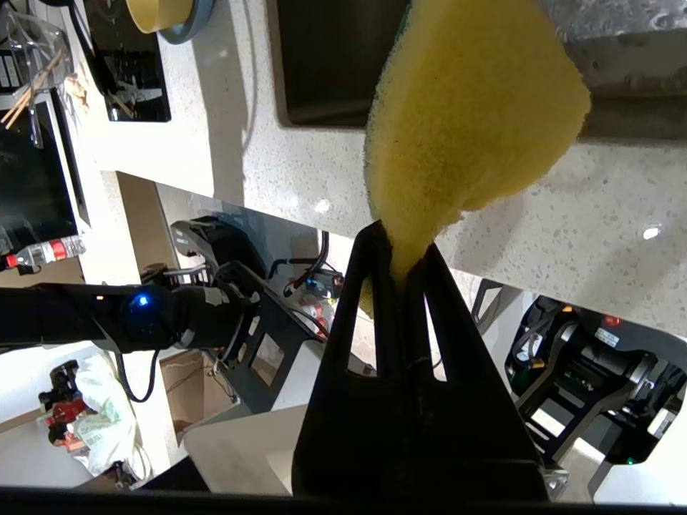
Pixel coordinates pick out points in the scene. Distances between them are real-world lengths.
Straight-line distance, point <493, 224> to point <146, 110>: 26.2 inches.
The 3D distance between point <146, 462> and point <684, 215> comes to 71.6 inches.
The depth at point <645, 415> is 38.0 inches.
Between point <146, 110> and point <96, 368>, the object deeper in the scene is point <96, 368>.
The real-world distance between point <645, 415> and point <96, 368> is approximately 66.9 inches.
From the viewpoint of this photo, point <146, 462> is 64.2 inches away.
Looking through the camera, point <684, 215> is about 8.7 inches away.
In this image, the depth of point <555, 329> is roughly 39.4 inches.
